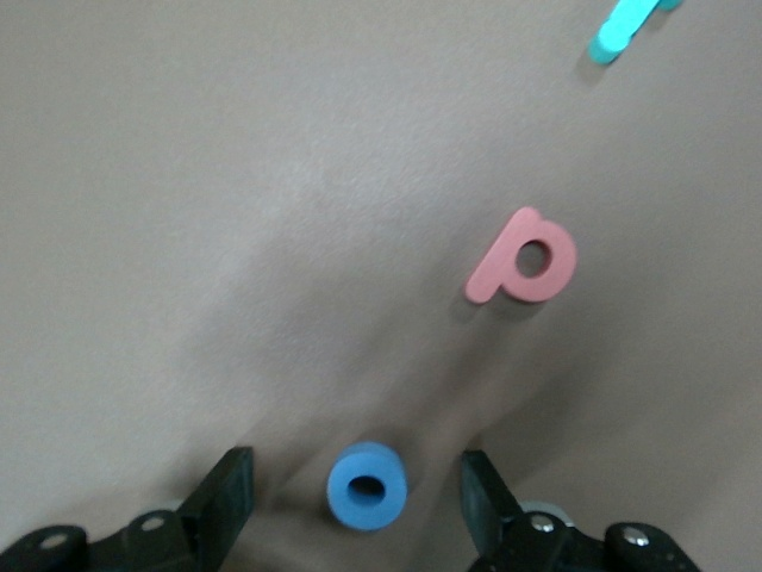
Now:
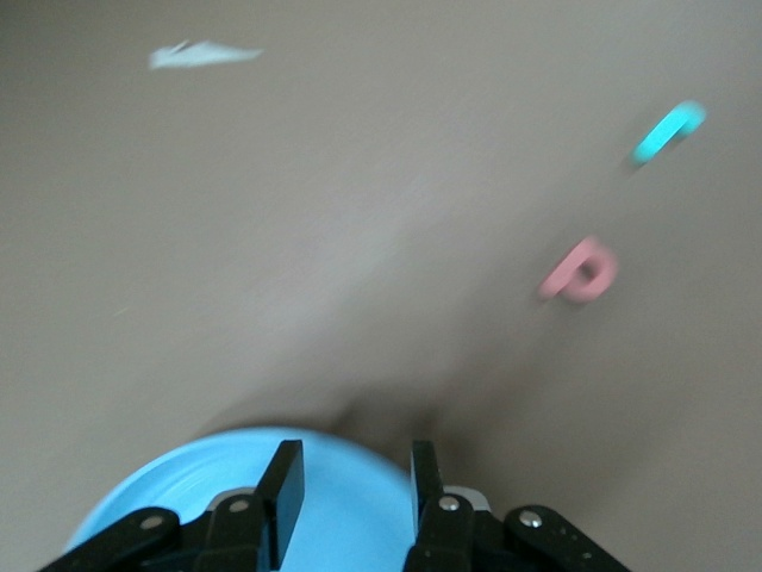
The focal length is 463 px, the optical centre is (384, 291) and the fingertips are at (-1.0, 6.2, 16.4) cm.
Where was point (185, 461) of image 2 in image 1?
out of view
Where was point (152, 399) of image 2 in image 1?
out of view
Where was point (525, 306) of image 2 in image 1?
[442, 325]
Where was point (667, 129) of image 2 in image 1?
[641, 1]
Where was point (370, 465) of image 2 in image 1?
out of view
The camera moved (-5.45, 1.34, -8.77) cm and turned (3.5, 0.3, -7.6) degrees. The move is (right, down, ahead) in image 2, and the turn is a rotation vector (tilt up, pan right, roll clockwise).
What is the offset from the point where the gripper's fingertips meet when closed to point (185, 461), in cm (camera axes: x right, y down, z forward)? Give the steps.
Same point in image 1: out of view, so can't triangulate
Depth ≈ 21.4 cm
Right of the camera ≈ -9.3 cm
Down from the camera ≈ 8.0 cm
Offset = (right, down, depth) - fingertips = (-9.3, 8.0, 21.4) - (-1.0, 6.2, 16.4) = (-8.3, 1.8, 5.0) cm
Between the fingers? no
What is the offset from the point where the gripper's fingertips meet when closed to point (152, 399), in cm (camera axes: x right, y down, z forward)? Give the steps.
Same point in image 1: out of view, so can't triangulate
Depth ≈ 23.1 cm
Right of the camera ≈ -11.7 cm
Down from the camera ≈ 5.5 cm
Offset = (right, down, depth) - fingertips = (-11.7, 5.5, 23.1) - (-1.0, 6.2, 16.4) = (-10.7, -0.7, 6.7) cm
Between the fingers? no
